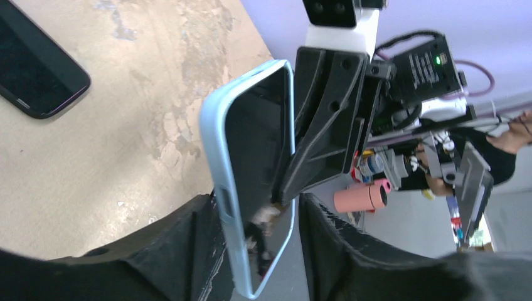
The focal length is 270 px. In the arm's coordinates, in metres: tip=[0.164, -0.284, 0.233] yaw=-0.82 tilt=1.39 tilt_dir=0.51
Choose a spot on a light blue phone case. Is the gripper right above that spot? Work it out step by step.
Light blue phone case: pixel (218, 101)
Where the gripper would land: (247, 200)
Offset right in the picture ≈ -0.052 m
Offset up in the picture ≈ 0.025 m
Picture right, in the arm's axes = (cos(yaw), sin(yaw)) = (cos(-0.82), sin(-0.82)) = (0.682, -0.731)
Picture up, in the arm's axes = (-sin(yaw), cos(yaw)) = (0.731, 0.682)
Move = offset right × picture right + offset up × picture up = -0.052 × (0.682, -0.731) + 0.025 × (0.731, 0.682) = (-0.017, 0.055) m
New position = tip + move = (0.164, -0.284) + (-0.017, 0.055) = (0.147, -0.229) m
Length of the move = √((-0.017)² + 0.055²) = 0.058 m
Lined up (within 0.02 m)? 0.058 ≥ 0.02, so no
